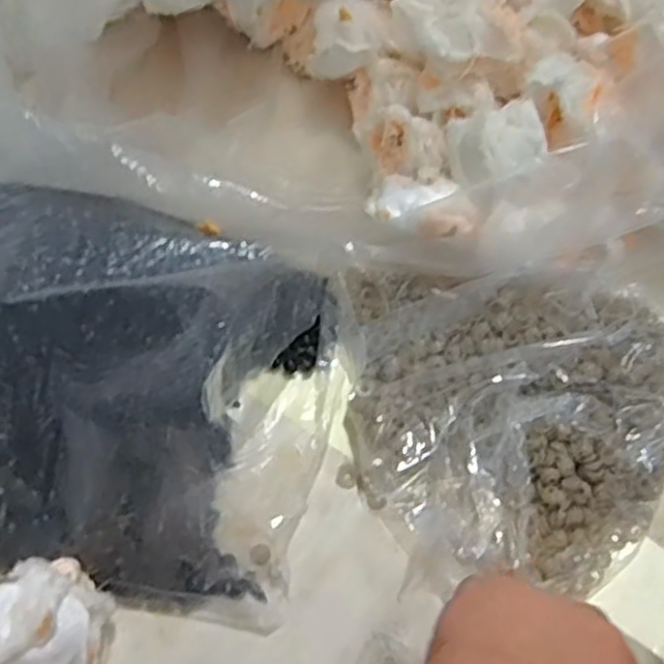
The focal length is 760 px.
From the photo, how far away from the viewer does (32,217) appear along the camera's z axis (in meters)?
0.40

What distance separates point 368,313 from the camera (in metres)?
0.39

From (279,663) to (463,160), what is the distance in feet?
0.81

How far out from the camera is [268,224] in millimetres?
393

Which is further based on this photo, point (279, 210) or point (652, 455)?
point (279, 210)

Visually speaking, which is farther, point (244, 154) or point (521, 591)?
point (244, 154)

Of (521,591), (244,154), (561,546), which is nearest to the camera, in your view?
(521,591)

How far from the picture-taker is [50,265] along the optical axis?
37.7 centimetres

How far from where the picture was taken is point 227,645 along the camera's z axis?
334 millimetres

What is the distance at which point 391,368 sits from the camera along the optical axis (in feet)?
1.24

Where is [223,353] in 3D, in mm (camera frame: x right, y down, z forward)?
(-44, 9, 330)

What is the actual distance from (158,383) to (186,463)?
36mm

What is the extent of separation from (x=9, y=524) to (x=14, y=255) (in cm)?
12.4

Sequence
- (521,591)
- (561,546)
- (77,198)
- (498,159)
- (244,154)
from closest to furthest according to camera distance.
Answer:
(521,591), (561,546), (498,159), (77,198), (244,154)

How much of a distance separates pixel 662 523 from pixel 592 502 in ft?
0.12

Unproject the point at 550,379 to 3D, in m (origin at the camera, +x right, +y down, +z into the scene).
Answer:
(0.107, 0.023, 0.360)

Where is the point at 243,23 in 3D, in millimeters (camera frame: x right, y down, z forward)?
(-57, -204, 500)

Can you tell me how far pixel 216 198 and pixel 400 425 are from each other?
5.74 inches

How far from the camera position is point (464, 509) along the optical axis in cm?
33.8

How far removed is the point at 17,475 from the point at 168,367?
0.08 metres

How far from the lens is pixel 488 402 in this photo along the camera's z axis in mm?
362

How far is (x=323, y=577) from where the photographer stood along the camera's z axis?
34.1 centimetres

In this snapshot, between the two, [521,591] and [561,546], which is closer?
[521,591]
